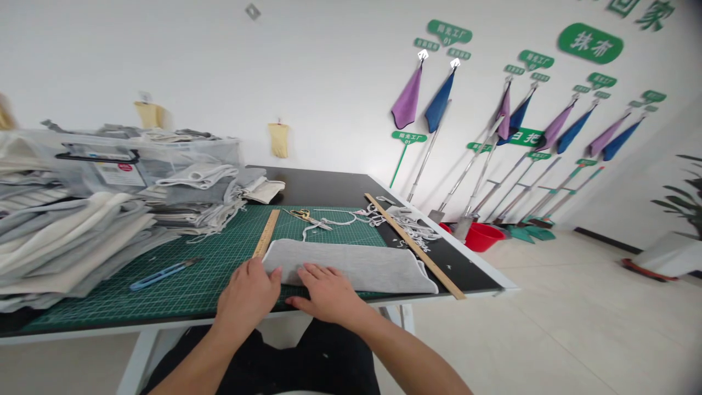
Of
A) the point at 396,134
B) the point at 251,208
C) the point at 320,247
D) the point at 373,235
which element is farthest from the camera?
the point at 396,134

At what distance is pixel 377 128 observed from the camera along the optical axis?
1332 mm

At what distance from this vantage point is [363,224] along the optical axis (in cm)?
62.3

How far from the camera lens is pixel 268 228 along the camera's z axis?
0.530 metres

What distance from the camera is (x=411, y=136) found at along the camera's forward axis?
1.404 meters

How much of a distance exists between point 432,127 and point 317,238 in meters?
1.458

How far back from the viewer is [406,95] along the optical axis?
1.172 m

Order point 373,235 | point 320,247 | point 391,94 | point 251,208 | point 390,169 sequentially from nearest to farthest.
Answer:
1. point 320,247
2. point 373,235
3. point 251,208
4. point 391,94
5. point 390,169

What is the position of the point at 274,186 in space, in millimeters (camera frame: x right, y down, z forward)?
(-344, -62, 798)

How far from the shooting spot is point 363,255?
45.1 cm

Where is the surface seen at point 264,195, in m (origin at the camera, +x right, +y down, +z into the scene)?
(-0.347, -0.003, 0.705)

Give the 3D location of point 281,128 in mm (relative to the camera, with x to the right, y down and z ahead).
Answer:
(-471, -650, 1213)

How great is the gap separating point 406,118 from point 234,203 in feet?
4.410

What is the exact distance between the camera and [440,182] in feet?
5.413

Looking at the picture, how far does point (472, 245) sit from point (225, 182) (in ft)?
7.633

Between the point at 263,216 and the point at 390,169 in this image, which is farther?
the point at 390,169

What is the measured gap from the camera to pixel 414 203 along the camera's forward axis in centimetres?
170.9

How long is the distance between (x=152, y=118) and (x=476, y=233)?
2.980 meters

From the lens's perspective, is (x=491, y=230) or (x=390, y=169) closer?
(x=390, y=169)

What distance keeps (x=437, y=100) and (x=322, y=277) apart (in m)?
1.615

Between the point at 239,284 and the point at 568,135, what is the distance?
294.1 cm

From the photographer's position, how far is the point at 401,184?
163.4 centimetres

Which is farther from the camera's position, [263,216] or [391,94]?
[391,94]
